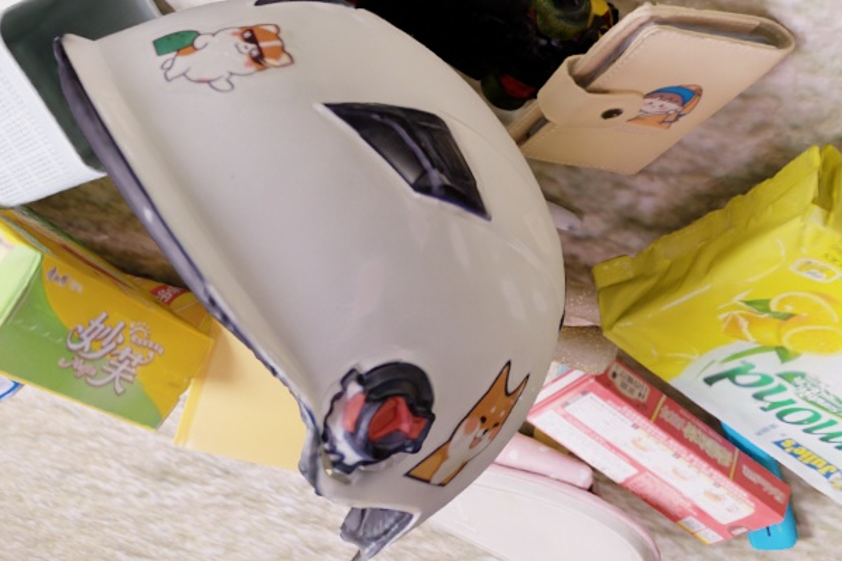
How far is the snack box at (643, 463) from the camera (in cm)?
78.9
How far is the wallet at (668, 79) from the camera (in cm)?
56.6
